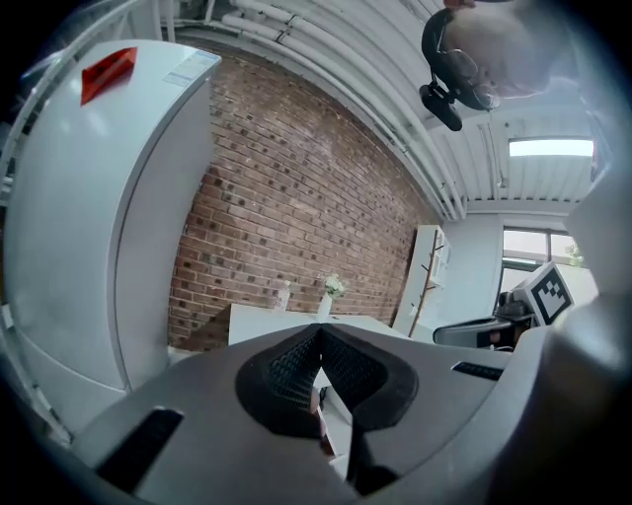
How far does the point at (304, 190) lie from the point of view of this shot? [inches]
36.8in
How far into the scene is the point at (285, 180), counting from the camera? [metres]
0.864m
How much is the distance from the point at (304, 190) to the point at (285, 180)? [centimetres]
14.1cm
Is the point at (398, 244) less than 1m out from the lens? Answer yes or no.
no
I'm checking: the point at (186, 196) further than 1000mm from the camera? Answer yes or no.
no
